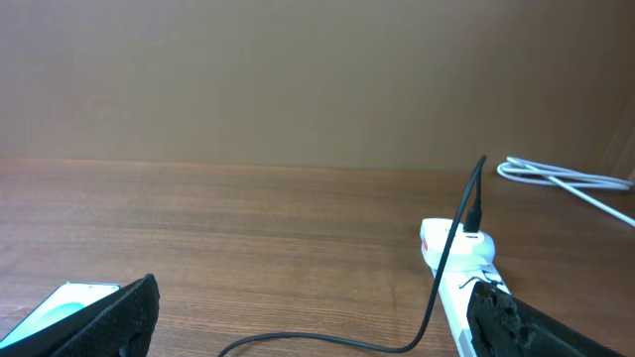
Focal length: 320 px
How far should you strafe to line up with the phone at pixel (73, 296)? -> Left: 9.7 inches
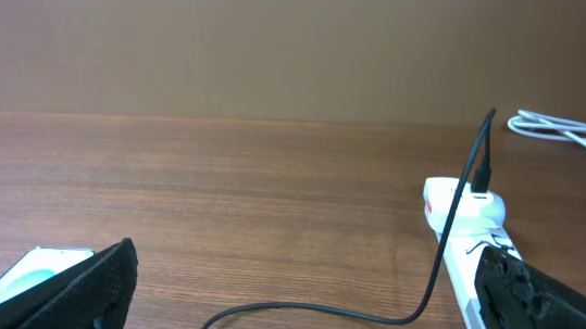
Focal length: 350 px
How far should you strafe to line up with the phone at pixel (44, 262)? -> Left: 9.7 inches
